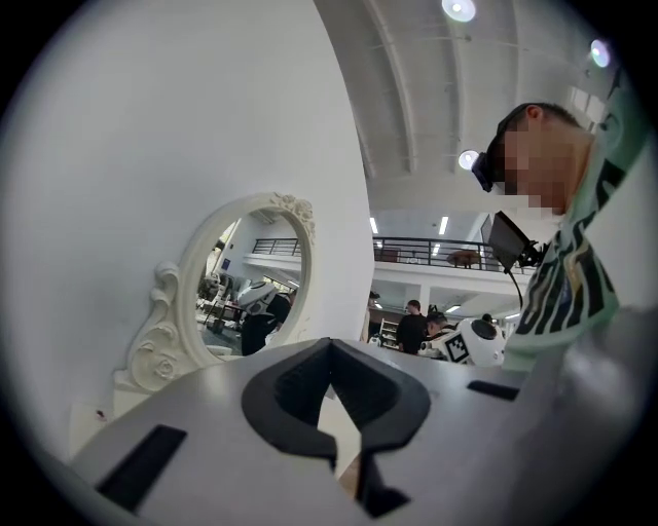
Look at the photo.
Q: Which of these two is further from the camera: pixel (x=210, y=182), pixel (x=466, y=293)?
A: Probably pixel (x=466, y=293).
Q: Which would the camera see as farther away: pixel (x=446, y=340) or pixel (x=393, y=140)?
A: Pixel (x=393, y=140), it's more distant.
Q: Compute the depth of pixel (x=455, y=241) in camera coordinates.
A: I'd estimate 3.54 m.
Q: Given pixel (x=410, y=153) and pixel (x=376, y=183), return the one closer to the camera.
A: That's pixel (x=410, y=153).
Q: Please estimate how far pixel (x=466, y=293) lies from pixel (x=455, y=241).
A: The distance is about 1.43 m.
